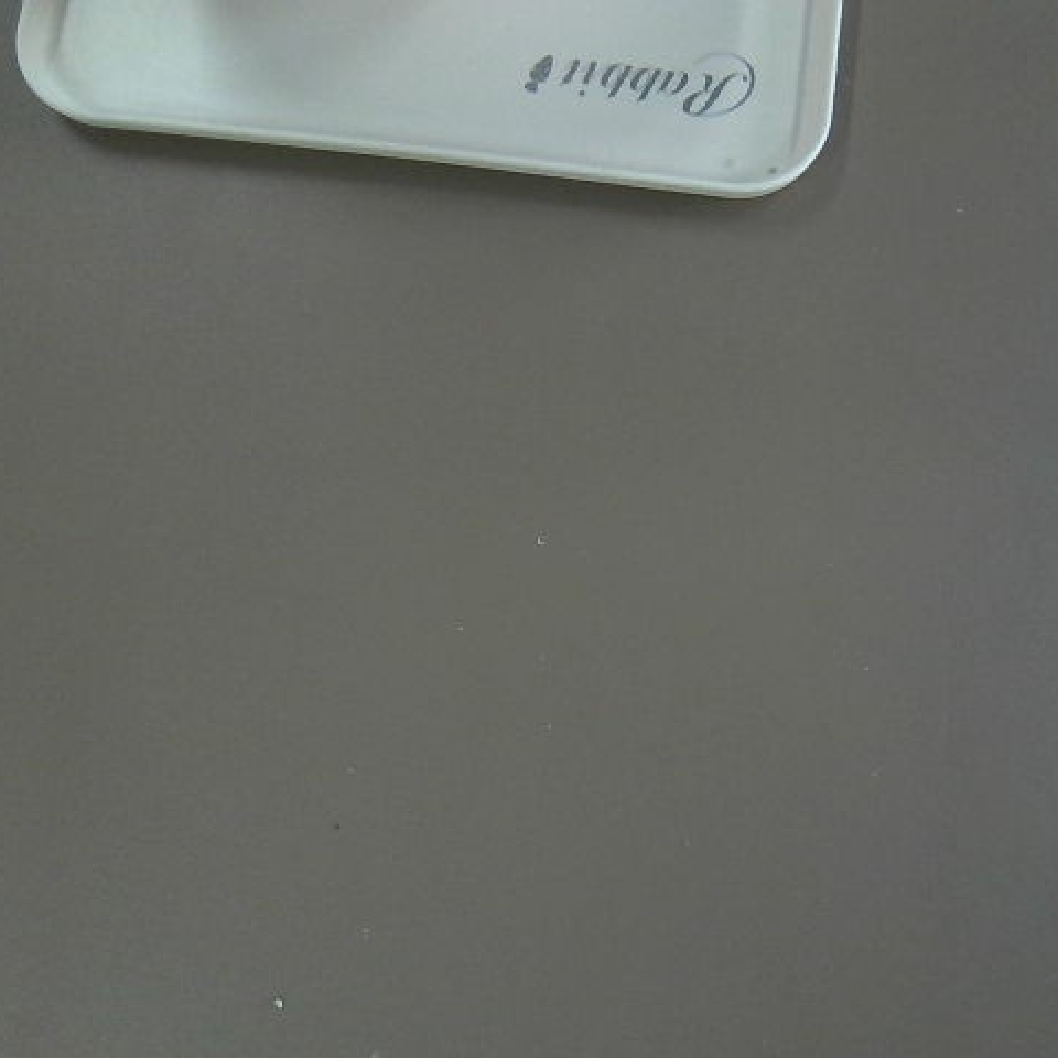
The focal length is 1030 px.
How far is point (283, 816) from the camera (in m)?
0.357
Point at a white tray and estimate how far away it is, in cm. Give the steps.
Position in the image: (437, 91)
Opposite edges: (40, 99), (834, 99)
Apparent span = 834 - 40 = 794 px
Physical span ≈ 29.9 cm
Depth = focal length * physical span / apparent span = 1030 * 29.9 / 794 = 38.8 cm
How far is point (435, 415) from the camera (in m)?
0.378
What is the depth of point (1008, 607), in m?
0.373
